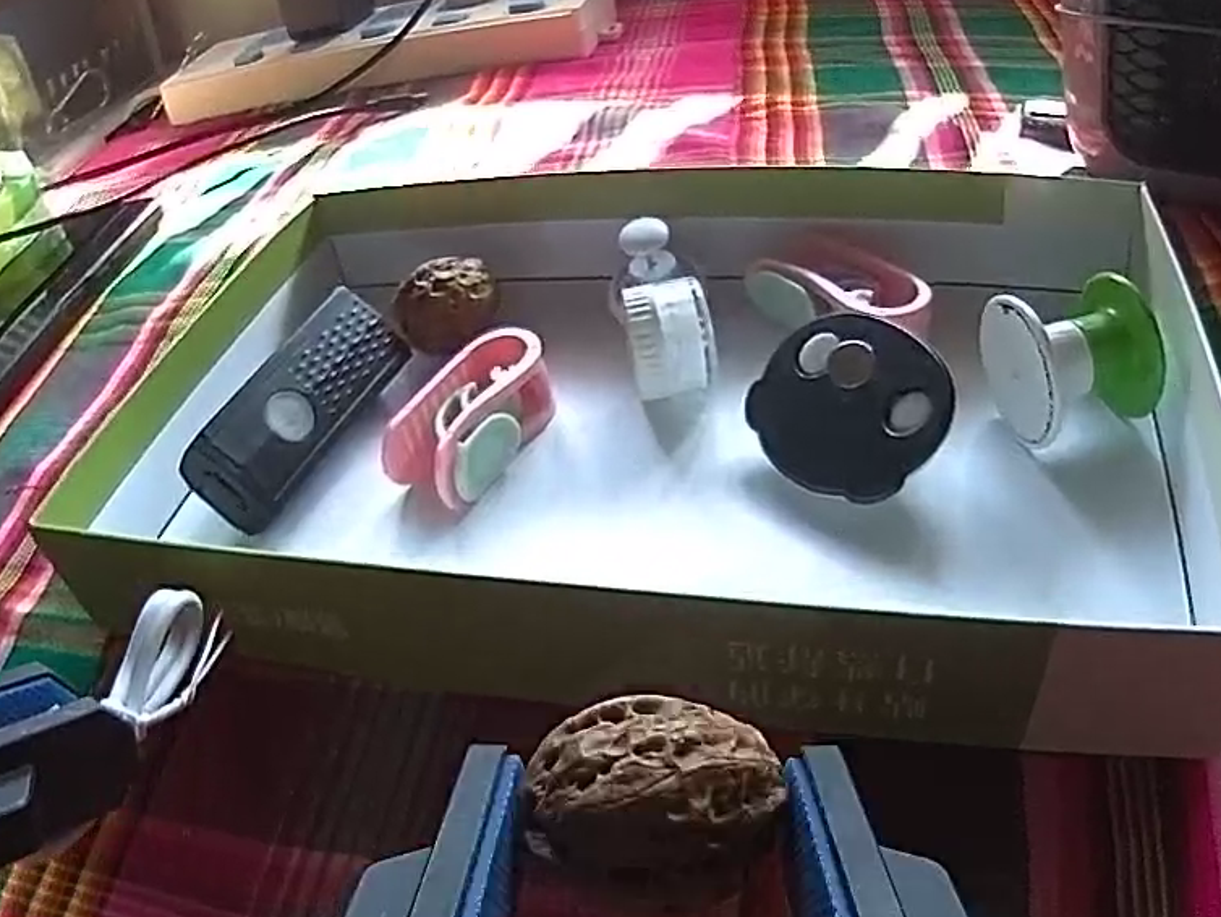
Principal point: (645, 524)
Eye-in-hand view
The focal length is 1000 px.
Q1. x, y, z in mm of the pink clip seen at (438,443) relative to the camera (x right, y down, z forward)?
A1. (-45, -18, 217)

